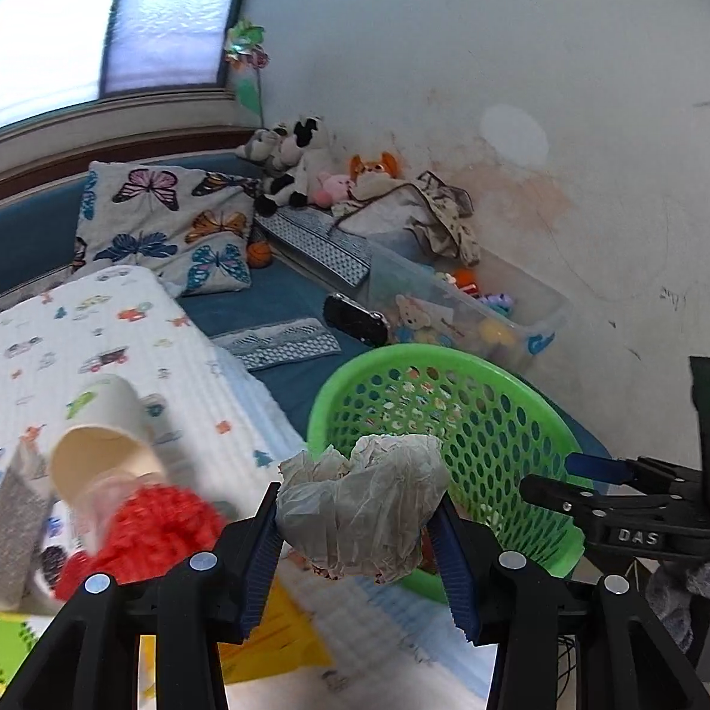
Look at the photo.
Query: To pick up the white crumpled paper wad at (361, 506), how wide is it across? Reply in plain English.
Result: Width-wise, the white crumpled paper wad at (361, 506) comes in at 0.046 m.
Query: Which lies at a shorter distance from the camera: the white tablecloth at (55, 346) or the white crumpled paper wad at (361, 506)? Reply in plain English.
Result: Between the white tablecloth at (55, 346) and the white crumpled paper wad at (361, 506), the one that comes first in depth is the white crumpled paper wad.
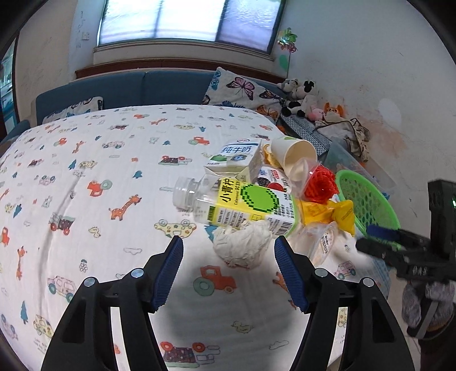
Query: To pick up the crumpled white tissue at (242, 245), how wide is it across? Reply in plain English.
Result: Width-wise, the crumpled white tissue at (242, 245) comes in at 0.056 m.
Query: Which lies at a shorter distance from the camera: the blue sofa at (142, 88) or the milk carton at (236, 160)? Reply in plain English.
Result: Between the blue sofa at (142, 88) and the milk carton at (236, 160), the one that comes first in depth is the milk carton.
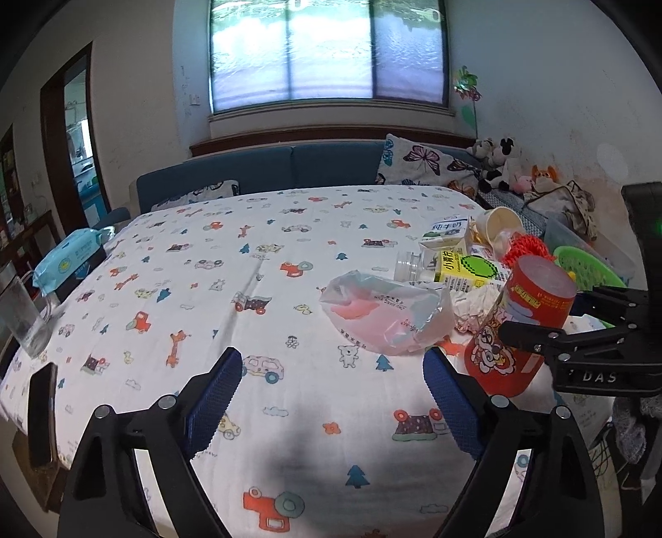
Query: To pick up the pink plastic bag at (380, 314), how wide is it across? Reply in plain English.
Result: Width-wise, the pink plastic bag at (380, 314) comes in at 0.071 m.
Query: Which lies at a shorter distance from the camera: the pink plastic bag at (380, 314) or the blue sofa at (256, 174)? Reply in plain English.
Result: Between the pink plastic bag at (380, 314) and the blue sofa at (256, 174), the one that comes first in depth is the pink plastic bag.
